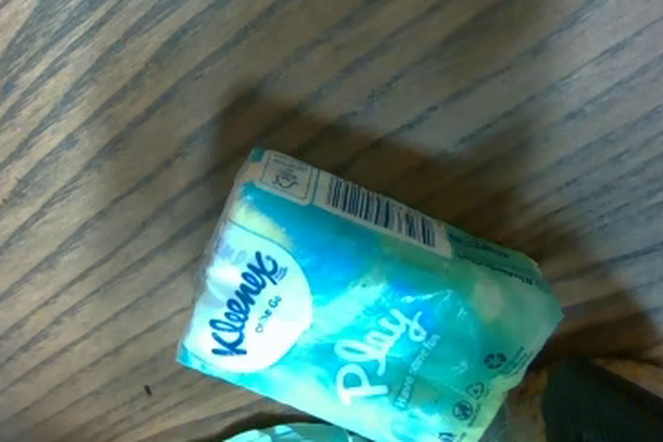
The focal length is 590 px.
- the mint-green crinkled plastic packet at pixel x=371, y=316 width (real): 2.9 inches
- the mint-green crinkled plastic packet at pixel x=371, y=316 depth (from camera): 5.0 inches
